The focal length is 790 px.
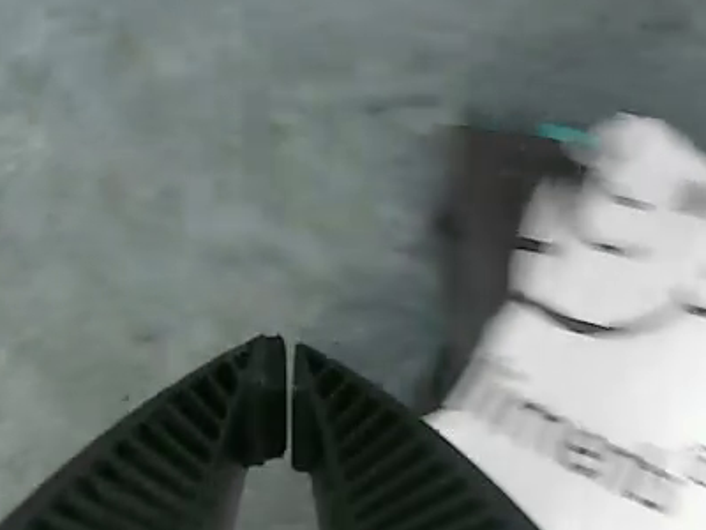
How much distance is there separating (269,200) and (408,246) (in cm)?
5.2

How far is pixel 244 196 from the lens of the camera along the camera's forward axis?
27.2 cm

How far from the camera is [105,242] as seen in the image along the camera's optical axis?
0.877 ft

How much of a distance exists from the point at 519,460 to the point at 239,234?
4.62 inches

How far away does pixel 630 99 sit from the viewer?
0.946 ft

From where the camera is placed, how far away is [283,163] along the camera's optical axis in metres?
0.273

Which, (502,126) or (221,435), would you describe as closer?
(221,435)

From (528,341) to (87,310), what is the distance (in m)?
0.146

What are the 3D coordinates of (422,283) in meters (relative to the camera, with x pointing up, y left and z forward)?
(-0.007, -0.025, 0.285)

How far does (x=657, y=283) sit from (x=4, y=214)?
20.7 cm

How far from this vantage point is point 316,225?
277 mm

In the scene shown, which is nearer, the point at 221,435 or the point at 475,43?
the point at 221,435

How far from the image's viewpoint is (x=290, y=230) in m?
0.276

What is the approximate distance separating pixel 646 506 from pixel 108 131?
0.682ft

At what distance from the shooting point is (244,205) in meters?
0.272

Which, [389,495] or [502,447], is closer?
[389,495]

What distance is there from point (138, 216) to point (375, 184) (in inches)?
3.22

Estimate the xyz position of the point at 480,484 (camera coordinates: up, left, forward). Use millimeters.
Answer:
(-27, -15, 98)

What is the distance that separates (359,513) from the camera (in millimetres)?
95

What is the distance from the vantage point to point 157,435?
0.350 ft

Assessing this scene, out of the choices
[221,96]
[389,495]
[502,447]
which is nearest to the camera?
[389,495]

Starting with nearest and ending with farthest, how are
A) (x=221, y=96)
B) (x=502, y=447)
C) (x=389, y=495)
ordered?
(x=389, y=495)
(x=502, y=447)
(x=221, y=96)

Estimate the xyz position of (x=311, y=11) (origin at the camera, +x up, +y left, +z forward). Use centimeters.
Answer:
(8.7, 1.4, 26.8)
